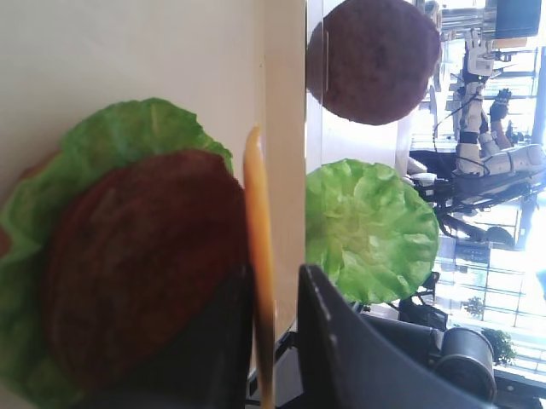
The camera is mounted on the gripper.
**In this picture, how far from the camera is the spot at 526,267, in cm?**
Approximately 380.7 centimeters

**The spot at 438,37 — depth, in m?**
Approximately 0.273 meters

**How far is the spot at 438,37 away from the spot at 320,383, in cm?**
Approximately 25.6 centimeters

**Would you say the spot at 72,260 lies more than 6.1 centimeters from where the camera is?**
Yep

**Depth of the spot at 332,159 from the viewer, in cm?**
Approximately 41.6 centimeters

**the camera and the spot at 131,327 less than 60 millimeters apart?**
Nope

